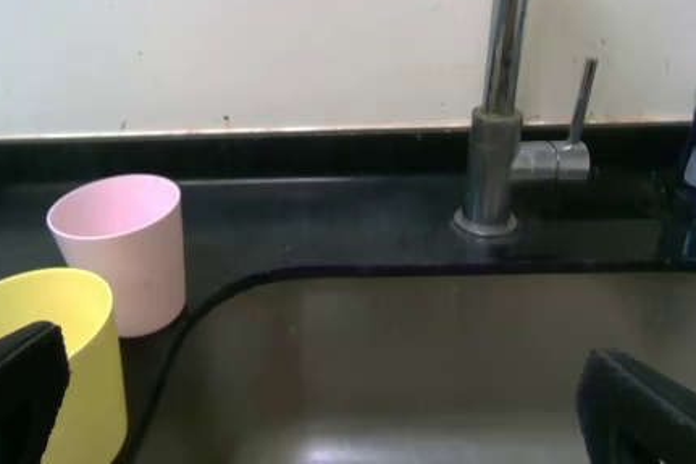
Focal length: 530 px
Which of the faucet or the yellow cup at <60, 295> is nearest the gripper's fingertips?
Between the faucet and the yellow cup at <60, 295>, my fingertips are closest to the yellow cup.
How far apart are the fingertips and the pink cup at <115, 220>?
From the end effector fingertips to the pink cup at <115, 220> it is 280 mm.
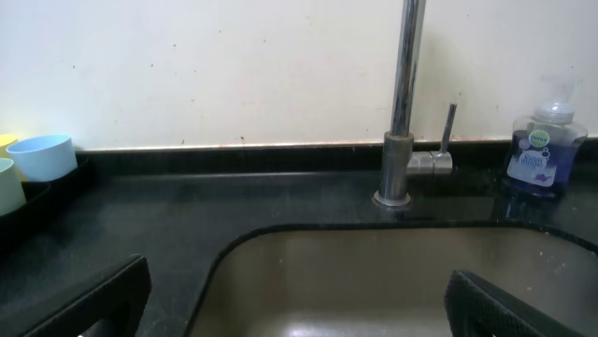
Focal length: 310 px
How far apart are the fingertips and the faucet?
From the end effector fingertips to the faucet it is 323 mm.
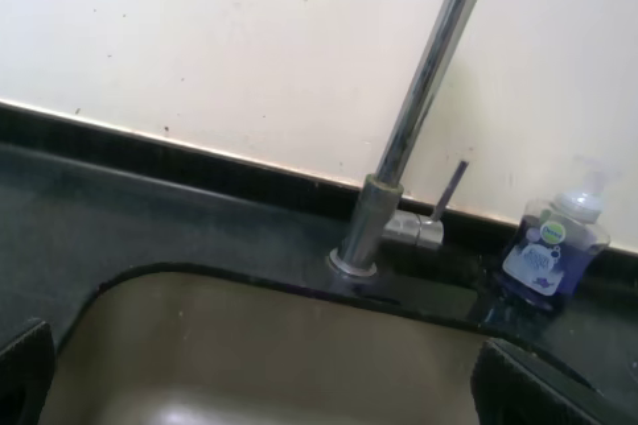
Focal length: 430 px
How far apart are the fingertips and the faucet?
From the end effector fingertips to the faucet it is 323 mm.
